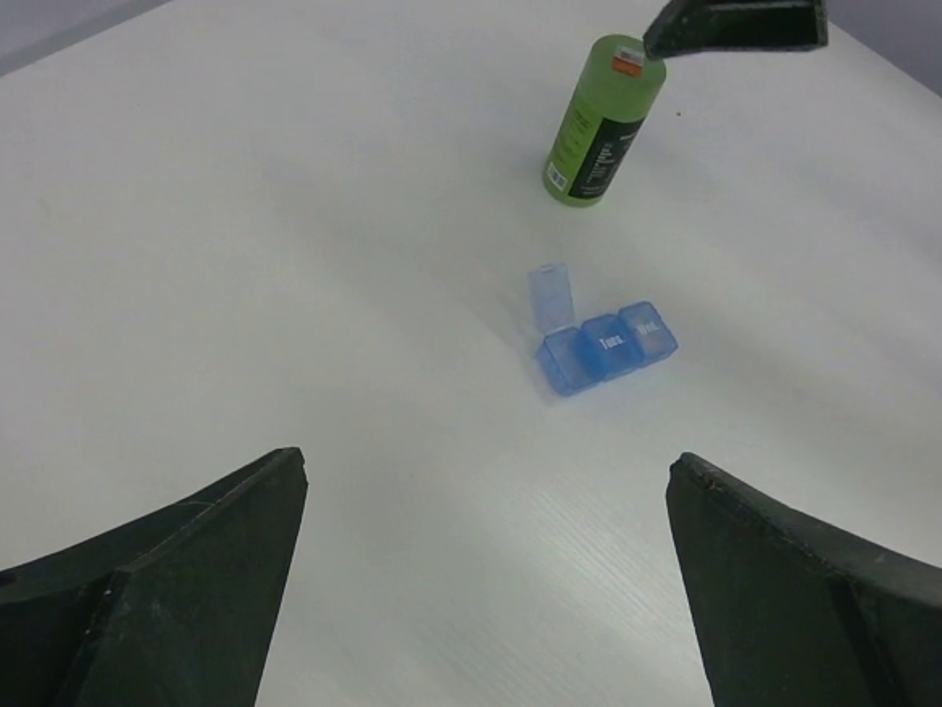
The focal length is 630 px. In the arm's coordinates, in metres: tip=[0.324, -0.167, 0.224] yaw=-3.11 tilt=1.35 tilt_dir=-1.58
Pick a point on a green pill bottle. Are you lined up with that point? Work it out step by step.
Green pill bottle: at (621, 81)
Spot straight below the gripper: (422, 604)
Gap right in the picture ≈ 0.099 m
Gap up in the picture ≈ 0.285 m
Picture right, in the arm's axes = (cos(yaw), sin(yaw)) = (cos(-3.11), sin(-3.11)) = (-1.000, -0.032)
Picture up, in the arm's axes = (-sin(yaw), cos(yaw)) = (0.032, -1.000)
Move = gap right × picture right + gap up × picture up = 0.099 × (-1.000, -0.032) + 0.285 × (0.032, -1.000) = (-0.090, -0.288) m
Target = tip + move = (0.324, -0.167) + (-0.090, -0.288) = (0.234, -0.455) m
Length of the move = √((-0.090)² + (-0.288)²) = 0.302 m
Lined up (within 0.02 m)? 0.302 ≥ 0.02, so no
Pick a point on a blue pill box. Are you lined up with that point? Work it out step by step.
Blue pill box: at (610, 346)
Spot straight below the gripper: (422, 604)
Gap right in the picture ≈ 0.110 m
Gap up in the picture ≈ 0.155 m
Picture right, in the arm's axes = (cos(yaw), sin(yaw)) = (cos(-3.11), sin(-3.11)) = (-1.000, -0.032)
Picture up, in the arm's axes = (-sin(yaw), cos(yaw)) = (0.032, -1.000)
Move = gap right × picture right + gap up × picture up = 0.110 × (-1.000, -0.032) + 0.155 × (0.032, -1.000) = (-0.105, -0.159) m
Target = tip + move = (0.324, -0.167) + (-0.105, -0.159) = (0.219, -0.326) m
Length of the move = √((-0.105)² + (-0.159)²) = 0.191 m
Lined up (within 0.02 m)? 0.191 ≥ 0.02, so no
